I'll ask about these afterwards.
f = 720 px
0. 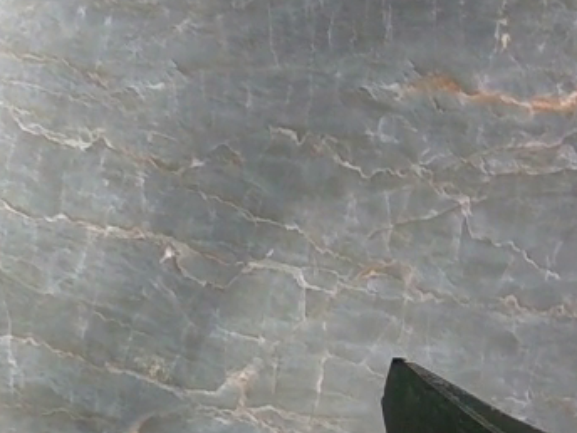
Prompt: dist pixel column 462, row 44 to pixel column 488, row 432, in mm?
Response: Around 251 millimeters.

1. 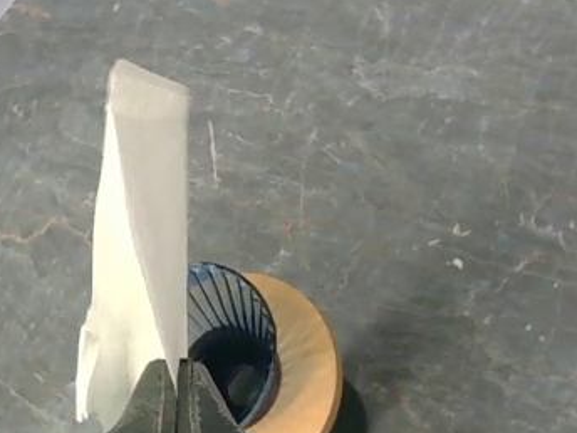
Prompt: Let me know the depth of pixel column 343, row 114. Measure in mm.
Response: 605 millimeters.

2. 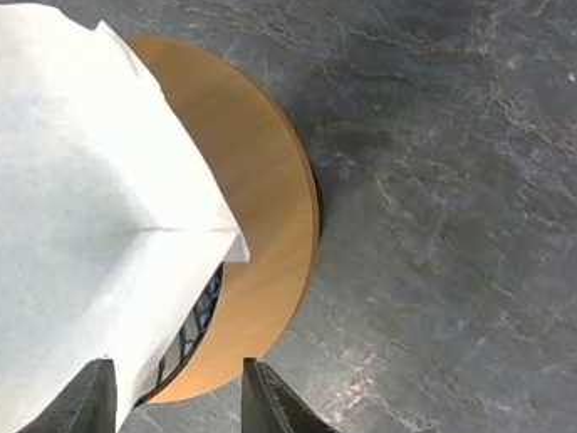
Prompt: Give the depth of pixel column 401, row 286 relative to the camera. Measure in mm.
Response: That's 363 millimeters.

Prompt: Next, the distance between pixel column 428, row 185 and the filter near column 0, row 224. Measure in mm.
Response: They're about 229 millimeters apart.

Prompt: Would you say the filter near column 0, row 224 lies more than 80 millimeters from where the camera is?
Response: yep

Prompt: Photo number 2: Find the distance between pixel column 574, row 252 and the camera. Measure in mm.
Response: Estimated at 347 millimeters.

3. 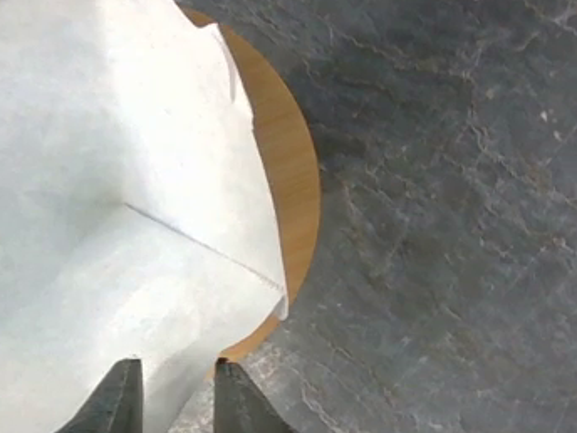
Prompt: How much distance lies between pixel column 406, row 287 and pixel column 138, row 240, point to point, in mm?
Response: The distance is about 211 millimeters.

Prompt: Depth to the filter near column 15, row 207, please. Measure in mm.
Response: Somewhere near 166 millimeters.

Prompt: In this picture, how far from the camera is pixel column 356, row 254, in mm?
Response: Maybe 359 millimeters.

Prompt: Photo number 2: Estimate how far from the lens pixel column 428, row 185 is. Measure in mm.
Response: 357 millimeters, roughly.

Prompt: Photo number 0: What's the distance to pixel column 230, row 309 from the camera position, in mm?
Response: Close to 351 millimeters.

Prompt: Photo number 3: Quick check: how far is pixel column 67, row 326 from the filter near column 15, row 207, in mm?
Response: About 31 millimeters, straight-line.

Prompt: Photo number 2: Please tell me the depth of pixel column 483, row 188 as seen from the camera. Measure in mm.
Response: About 353 millimeters from the camera.

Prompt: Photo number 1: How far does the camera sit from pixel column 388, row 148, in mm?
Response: 578 millimeters from the camera.

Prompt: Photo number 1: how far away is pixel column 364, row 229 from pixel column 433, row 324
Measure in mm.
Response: About 91 millimeters, straight-line.

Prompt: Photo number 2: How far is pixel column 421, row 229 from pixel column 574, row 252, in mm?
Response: I'd say 67 millimeters.

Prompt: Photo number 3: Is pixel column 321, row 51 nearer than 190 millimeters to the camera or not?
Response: nope

